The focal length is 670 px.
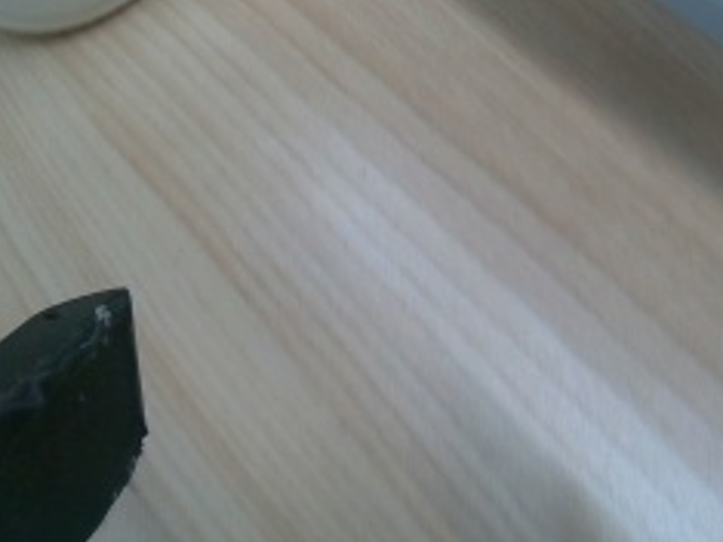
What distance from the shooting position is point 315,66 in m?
0.214

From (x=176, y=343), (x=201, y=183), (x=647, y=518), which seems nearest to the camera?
(x=647, y=518)

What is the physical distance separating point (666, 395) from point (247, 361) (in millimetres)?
104

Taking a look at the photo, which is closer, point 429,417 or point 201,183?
point 429,417

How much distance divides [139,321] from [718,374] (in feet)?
0.488

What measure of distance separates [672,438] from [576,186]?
7.1 cm

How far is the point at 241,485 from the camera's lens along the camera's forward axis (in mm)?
161

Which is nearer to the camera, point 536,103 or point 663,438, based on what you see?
point 663,438

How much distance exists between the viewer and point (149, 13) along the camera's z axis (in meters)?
0.234

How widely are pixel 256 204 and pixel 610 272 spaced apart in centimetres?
10.0

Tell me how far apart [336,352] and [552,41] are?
11.9 centimetres

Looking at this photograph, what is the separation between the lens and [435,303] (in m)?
0.175

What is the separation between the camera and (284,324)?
17.7 cm

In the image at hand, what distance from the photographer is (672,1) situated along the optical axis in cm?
20.7

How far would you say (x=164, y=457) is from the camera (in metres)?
0.166

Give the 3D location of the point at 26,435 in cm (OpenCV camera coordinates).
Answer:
(-3.3, 1.6, 6.7)

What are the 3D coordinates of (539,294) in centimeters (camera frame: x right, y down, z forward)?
(4.6, 0.6, 17.2)

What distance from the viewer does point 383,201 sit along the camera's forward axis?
190mm

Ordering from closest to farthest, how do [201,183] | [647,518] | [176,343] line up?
[647,518], [176,343], [201,183]

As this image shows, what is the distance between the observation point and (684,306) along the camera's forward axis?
16.6 cm

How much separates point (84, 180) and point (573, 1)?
164 mm

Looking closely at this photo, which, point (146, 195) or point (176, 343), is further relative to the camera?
point (146, 195)

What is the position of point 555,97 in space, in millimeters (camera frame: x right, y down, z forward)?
(58, -52, 198)
